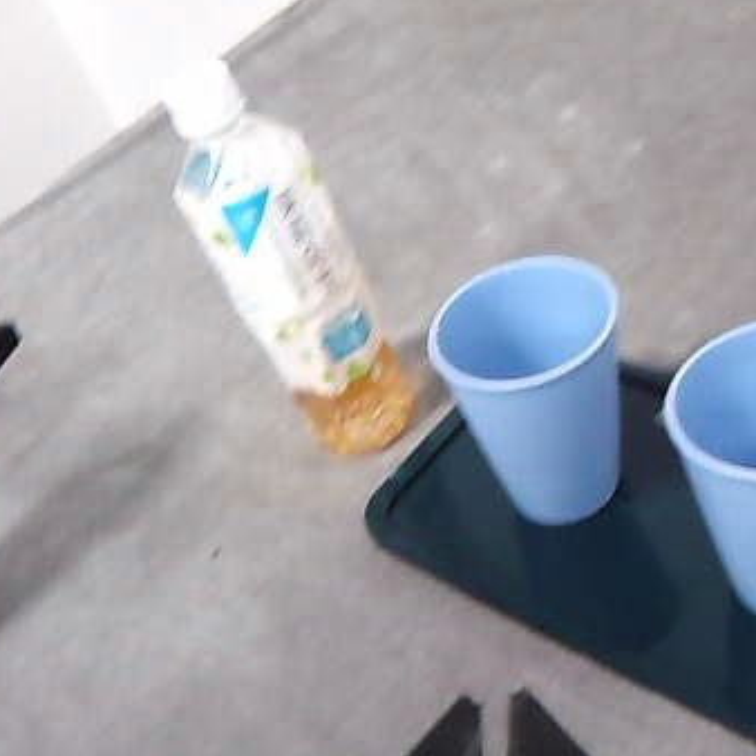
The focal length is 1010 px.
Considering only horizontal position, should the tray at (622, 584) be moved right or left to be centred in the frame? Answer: left
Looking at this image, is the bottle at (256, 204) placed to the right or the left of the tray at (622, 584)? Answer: left
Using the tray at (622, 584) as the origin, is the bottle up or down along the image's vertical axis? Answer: up
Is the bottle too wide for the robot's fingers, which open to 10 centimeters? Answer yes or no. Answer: No
